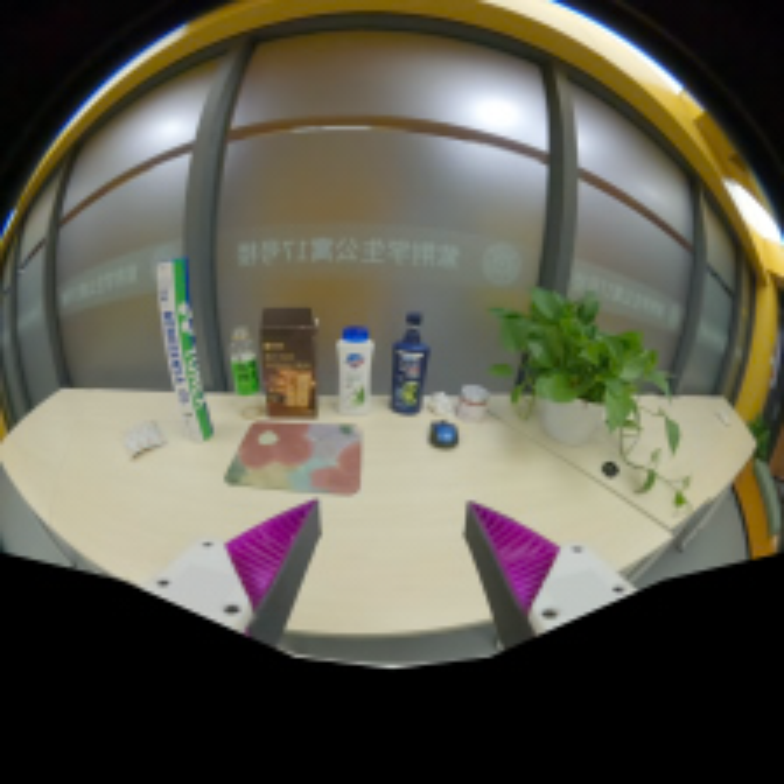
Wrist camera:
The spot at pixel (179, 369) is 6.9 in above the tabletop.
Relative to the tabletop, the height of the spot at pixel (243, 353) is 6.3 in.
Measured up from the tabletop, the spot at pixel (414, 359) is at 5.8 in.
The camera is 15.3 in above the tabletop.
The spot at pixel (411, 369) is 4.9 in above the tabletop.
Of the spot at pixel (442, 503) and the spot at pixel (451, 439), the spot at pixel (451, 439) is higher.
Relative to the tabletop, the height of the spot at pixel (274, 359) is 5.8 in.
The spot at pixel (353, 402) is 1.6 in above the tabletop.
